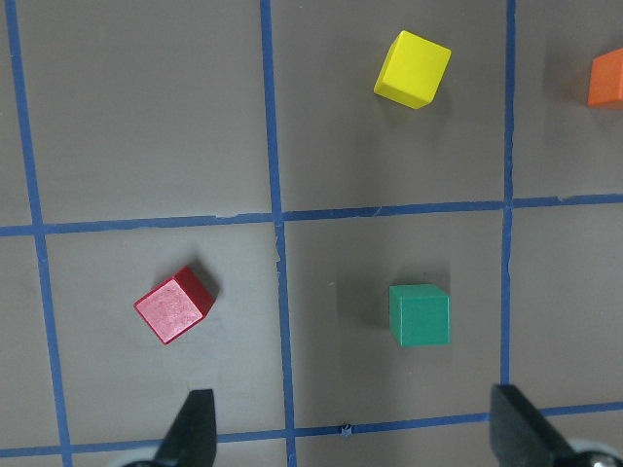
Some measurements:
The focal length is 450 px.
I'd like to know the width of the red block seen at 180,302.
Roughly 6.4 cm.
Measure the red block seen at 180,302 to the yellow block seen at 416,62, straight line.
Best guess: 30.5 cm.
Tell me the distance from the viewpoint to the green block seen at 419,306.
43.3 cm or so.
